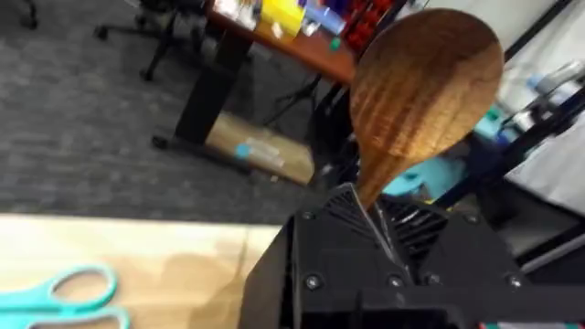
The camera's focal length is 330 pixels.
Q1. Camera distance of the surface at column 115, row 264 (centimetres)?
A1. Looks like 30.6 centimetres.

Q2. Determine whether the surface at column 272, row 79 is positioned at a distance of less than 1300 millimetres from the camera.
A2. No.

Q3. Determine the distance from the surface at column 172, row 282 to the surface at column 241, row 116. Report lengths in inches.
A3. Around 77.0 inches, point to point.

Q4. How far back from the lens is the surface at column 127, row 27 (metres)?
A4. That's 2.100 metres.

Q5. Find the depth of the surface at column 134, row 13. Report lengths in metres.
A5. Approximately 2.406 metres.

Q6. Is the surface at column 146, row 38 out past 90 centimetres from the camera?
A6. Yes.

